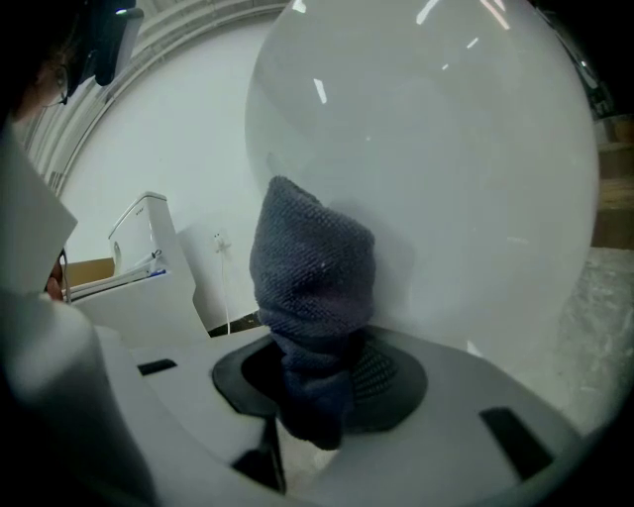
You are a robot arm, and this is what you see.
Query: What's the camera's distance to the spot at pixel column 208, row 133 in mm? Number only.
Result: 509
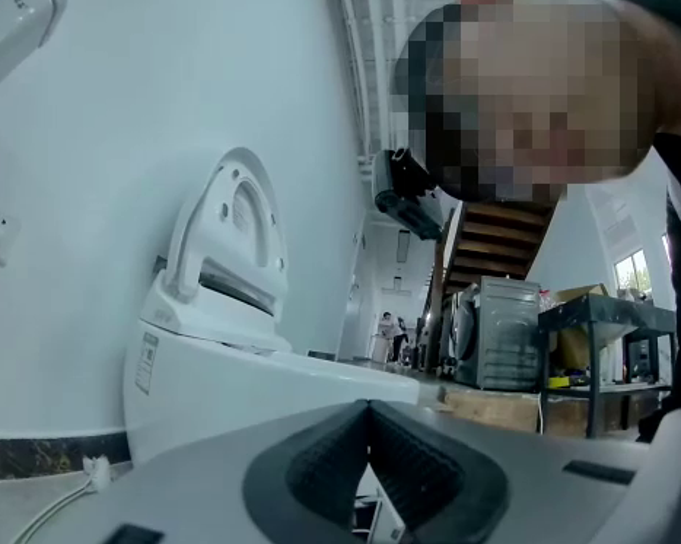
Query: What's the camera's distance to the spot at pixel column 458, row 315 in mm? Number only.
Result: 1742
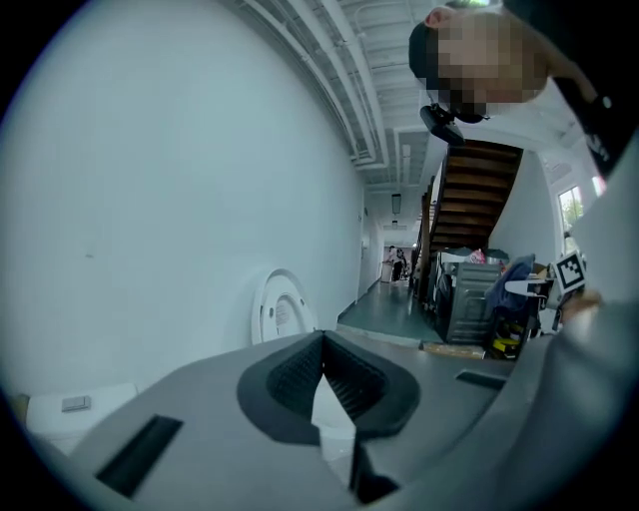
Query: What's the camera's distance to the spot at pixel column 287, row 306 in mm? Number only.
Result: 762
